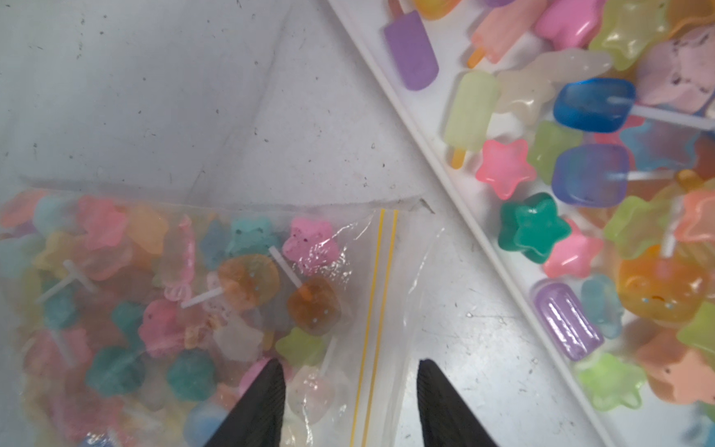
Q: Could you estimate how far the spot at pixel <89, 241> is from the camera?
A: Around 12.9 centimetres.
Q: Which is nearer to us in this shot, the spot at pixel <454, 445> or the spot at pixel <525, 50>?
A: The spot at pixel <454, 445>.
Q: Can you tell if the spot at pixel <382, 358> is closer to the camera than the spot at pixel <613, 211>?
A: Nope
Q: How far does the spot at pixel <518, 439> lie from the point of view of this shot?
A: About 12.1 centimetres.
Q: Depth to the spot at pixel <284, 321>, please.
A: The camera is 12.0 centimetres from the spot at pixel <284, 321>.
